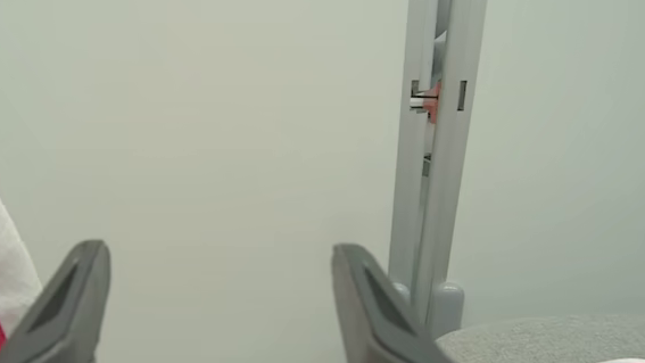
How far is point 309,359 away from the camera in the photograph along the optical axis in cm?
78.8

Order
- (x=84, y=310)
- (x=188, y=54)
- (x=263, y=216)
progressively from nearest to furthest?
(x=84, y=310) < (x=188, y=54) < (x=263, y=216)

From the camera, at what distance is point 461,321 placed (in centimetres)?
77.5

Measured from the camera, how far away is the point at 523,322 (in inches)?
19.63

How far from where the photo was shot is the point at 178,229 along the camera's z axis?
70.5cm

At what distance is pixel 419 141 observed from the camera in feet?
2.319

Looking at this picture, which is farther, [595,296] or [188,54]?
[595,296]

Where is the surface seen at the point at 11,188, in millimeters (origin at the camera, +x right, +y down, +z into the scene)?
(-398, 8, 661)

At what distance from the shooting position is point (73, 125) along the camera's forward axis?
648mm

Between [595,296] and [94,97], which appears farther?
[595,296]

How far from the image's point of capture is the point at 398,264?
0.752 metres

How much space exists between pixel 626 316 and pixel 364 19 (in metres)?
0.382

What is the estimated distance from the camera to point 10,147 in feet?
2.120

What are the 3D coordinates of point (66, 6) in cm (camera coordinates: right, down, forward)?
(-29.0, -20.3, 60.5)

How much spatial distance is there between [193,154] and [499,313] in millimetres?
452

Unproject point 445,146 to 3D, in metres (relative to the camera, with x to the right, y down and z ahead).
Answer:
(0.142, -0.040, 0.711)

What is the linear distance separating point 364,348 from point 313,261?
0.652 metres

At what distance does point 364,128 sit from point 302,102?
0.081 metres

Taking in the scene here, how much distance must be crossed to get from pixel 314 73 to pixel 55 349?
2.000ft

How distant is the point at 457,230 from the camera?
0.745m

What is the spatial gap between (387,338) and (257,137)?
604 millimetres

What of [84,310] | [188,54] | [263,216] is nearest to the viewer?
[84,310]
